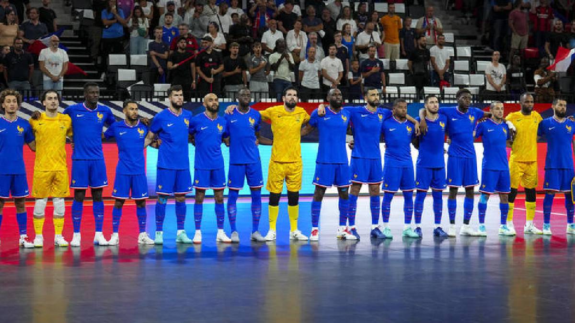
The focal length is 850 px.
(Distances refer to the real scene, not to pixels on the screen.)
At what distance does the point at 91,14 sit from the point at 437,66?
9.47 m

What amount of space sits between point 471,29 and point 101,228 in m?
18.5

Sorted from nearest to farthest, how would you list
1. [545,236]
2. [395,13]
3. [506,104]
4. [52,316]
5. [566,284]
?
[52,316]
[566,284]
[545,236]
[506,104]
[395,13]

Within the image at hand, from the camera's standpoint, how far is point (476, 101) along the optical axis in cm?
2164

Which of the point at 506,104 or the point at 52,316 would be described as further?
the point at 506,104

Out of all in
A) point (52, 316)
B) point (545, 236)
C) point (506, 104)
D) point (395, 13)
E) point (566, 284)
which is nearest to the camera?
point (52, 316)

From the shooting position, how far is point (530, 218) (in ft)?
48.1

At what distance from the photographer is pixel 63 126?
1258cm

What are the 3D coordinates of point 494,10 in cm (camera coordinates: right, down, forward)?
(646, -471, 2638)

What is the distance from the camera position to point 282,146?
13.3m

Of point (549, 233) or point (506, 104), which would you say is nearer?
point (549, 233)

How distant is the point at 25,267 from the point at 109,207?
7.62m

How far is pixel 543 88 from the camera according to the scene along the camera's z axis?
22.3m

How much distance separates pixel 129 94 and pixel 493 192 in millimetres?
9140

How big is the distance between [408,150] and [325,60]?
7756 mm

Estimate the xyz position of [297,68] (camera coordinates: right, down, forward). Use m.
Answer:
(0.27, -2.40, 21.77)

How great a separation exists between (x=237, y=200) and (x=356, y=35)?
258 inches

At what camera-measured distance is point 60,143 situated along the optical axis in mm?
12633

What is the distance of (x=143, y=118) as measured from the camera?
13055 mm

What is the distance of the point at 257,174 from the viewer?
13.4 meters

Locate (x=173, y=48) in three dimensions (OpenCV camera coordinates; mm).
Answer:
(-2765, -2747, 20547)

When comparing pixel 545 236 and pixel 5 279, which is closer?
pixel 5 279

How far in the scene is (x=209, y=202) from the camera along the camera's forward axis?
19.5 metres
